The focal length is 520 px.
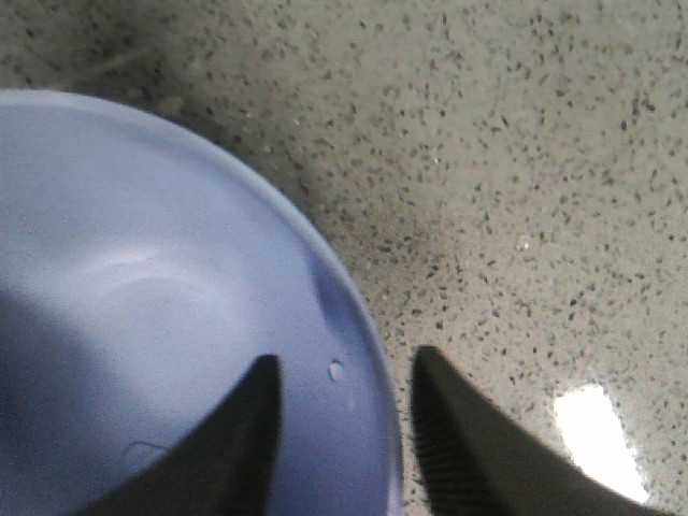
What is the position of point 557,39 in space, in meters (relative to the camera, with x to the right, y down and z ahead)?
(0.068, -0.068, 0.173)

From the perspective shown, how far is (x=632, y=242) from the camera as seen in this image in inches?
6.86

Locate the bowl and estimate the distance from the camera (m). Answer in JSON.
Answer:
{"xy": [140, 301], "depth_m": 0.173}

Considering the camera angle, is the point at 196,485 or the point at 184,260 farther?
the point at 184,260

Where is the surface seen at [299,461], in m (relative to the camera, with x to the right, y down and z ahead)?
(-0.014, 0.064, 0.157)

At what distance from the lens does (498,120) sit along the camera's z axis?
17.4 centimetres

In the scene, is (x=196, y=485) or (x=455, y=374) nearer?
(x=196, y=485)

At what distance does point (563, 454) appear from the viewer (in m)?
0.176

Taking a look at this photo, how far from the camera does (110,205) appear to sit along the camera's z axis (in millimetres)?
159

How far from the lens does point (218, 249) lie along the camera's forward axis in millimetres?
167

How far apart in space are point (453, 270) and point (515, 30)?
0.081m

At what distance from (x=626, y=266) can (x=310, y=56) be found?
0.408 ft

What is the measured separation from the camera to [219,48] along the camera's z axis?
0.168m

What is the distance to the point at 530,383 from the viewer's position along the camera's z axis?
0.176m

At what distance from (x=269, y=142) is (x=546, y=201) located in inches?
3.68

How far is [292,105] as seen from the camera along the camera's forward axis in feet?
0.567

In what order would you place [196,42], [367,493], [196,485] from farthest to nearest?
[196,42], [367,493], [196,485]

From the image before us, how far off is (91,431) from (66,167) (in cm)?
8.8
